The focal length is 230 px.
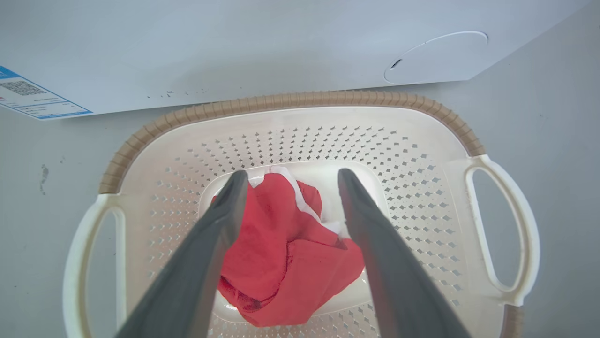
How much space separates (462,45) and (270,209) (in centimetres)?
27.3

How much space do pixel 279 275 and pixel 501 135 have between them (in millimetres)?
408

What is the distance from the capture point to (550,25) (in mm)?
219

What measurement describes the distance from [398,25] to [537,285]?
16.55 inches

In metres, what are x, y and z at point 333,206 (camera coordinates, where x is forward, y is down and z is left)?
(0.316, 0.059, -0.047)

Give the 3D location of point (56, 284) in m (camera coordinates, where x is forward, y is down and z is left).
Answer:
(0.280, 0.157, 0.312)

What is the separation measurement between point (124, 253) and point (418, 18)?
0.302m

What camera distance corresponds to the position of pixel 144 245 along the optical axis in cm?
18.3

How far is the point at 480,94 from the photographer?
378 mm

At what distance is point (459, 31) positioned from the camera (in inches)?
8.64

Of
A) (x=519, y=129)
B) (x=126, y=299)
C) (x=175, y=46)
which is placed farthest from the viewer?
(x=519, y=129)

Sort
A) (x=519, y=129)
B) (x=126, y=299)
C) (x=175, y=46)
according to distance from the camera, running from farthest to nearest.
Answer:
(x=519, y=129)
(x=175, y=46)
(x=126, y=299)

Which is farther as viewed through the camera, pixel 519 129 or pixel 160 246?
pixel 519 129

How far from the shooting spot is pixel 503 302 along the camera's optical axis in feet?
0.572

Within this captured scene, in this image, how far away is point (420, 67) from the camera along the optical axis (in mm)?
282

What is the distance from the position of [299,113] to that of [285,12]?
78mm

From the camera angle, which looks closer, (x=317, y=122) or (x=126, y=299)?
(x=126, y=299)

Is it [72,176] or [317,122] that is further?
[72,176]

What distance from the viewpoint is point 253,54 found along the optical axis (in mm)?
223

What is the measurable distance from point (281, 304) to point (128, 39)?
0.886 ft

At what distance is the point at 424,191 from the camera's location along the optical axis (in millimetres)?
254

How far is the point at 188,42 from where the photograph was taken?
0.197 metres

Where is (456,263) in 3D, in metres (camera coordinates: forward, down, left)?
(0.219, 0.097, -0.153)
